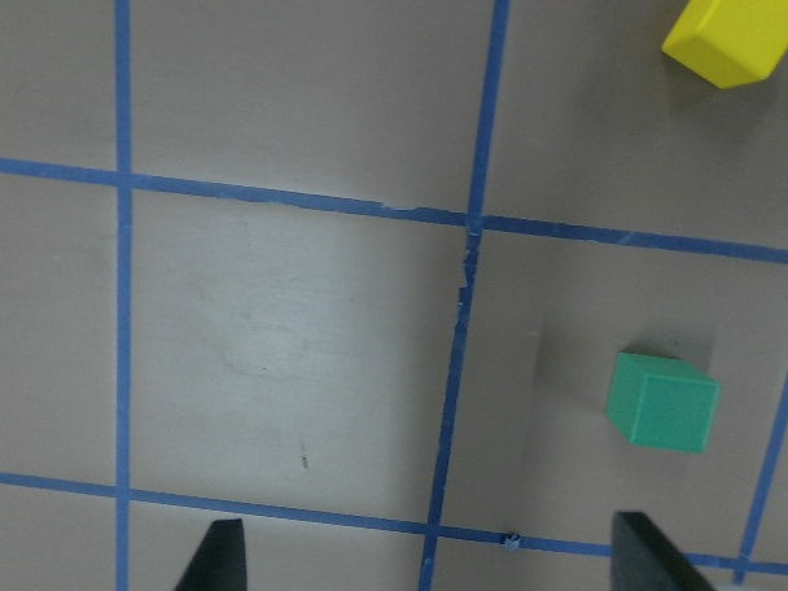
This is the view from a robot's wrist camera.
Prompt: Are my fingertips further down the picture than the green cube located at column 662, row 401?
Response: Yes.

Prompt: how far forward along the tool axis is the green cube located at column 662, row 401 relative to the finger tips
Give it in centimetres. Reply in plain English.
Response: Looking down the gripper's axis, the fingertips are behind the green cube located at column 662, row 401 by 22.3 cm.

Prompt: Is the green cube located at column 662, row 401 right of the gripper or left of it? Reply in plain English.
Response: Aligning the TCP with the green cube located at column 662, row 401 requires a shift to the right.

